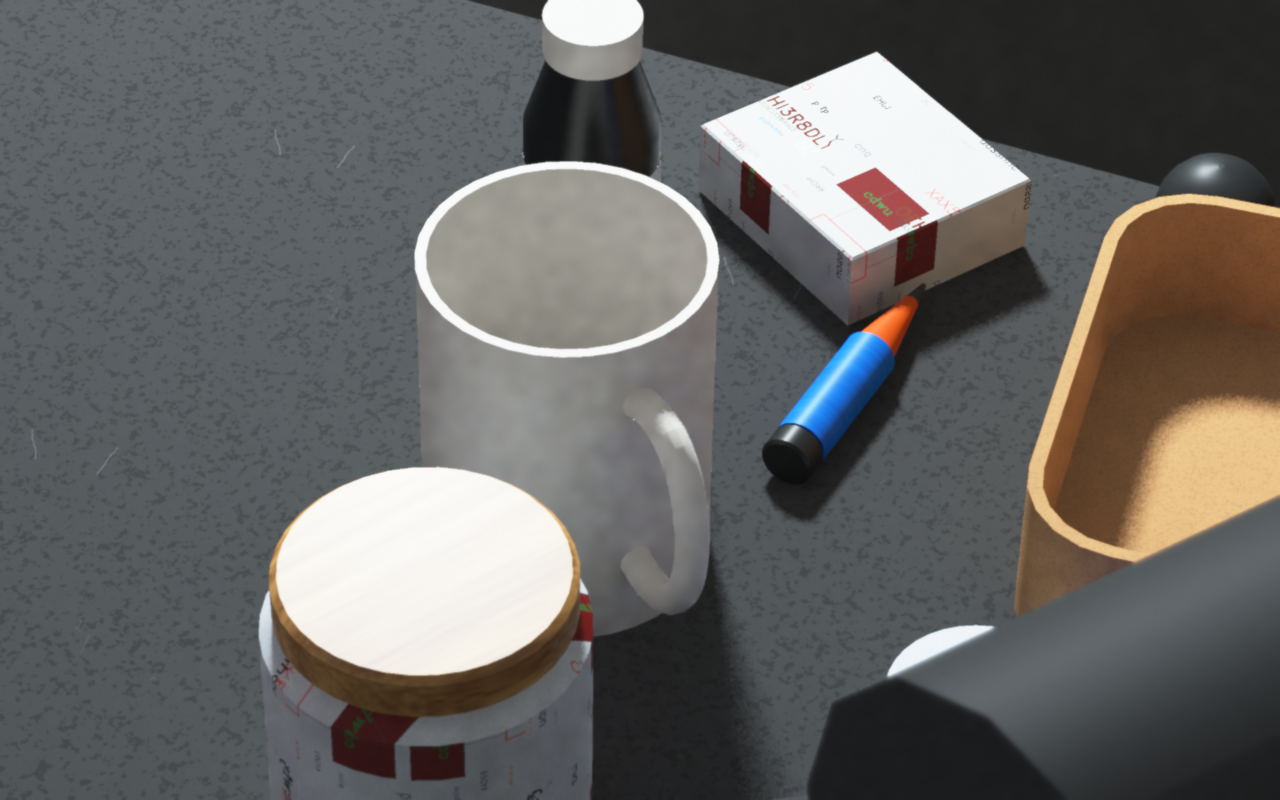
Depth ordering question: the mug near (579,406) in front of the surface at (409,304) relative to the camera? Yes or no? yes
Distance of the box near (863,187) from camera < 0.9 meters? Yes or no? no
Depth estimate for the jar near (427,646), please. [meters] I'd say 0.98 meters.
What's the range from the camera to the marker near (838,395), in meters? Its depth is about 1.21 meters.
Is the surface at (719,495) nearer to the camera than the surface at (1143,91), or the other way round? The surface at (719,495) is closer to the camera.
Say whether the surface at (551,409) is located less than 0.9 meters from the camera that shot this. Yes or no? no
